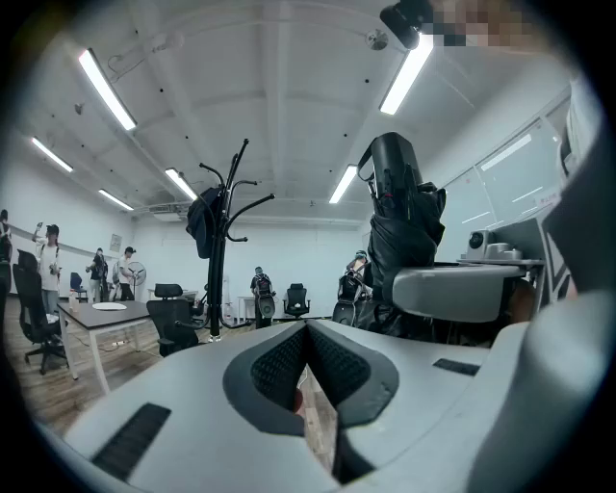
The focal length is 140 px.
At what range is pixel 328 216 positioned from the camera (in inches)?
169.29

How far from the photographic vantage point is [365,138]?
2.38 meters

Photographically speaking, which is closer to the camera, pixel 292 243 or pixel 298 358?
pixel 298 358

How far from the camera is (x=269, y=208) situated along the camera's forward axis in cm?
396.0

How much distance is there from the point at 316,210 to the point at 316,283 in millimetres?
2094

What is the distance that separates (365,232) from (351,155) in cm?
234.4

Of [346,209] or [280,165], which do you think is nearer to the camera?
[280,165]

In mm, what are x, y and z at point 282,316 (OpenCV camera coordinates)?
(-673, 1859, 3579)

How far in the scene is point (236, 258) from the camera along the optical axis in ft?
12.70

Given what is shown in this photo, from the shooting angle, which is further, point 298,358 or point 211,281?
point 211,281

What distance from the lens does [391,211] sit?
10.8 centimetres

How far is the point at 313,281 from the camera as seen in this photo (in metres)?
3.97

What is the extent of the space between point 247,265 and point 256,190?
2197mm

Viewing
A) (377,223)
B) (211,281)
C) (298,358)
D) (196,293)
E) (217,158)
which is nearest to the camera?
(298,358)

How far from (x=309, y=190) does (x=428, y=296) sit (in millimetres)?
4307

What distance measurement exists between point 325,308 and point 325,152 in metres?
3.93

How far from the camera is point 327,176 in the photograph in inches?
141.86

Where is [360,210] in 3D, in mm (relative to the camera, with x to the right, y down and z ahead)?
(1620, -1101, 4280)

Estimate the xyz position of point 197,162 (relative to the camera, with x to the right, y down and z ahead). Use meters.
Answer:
(-2.569, -1.955, 2.629)

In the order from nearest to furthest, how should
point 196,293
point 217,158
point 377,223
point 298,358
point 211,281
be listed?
1. point 298,358
2. point 377,223
3. point 211,281
4. point 217,158
5. point 196,293

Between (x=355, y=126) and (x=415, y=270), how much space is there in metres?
3.24

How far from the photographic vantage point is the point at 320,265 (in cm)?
414.0

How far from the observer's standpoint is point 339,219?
4388 millimetres
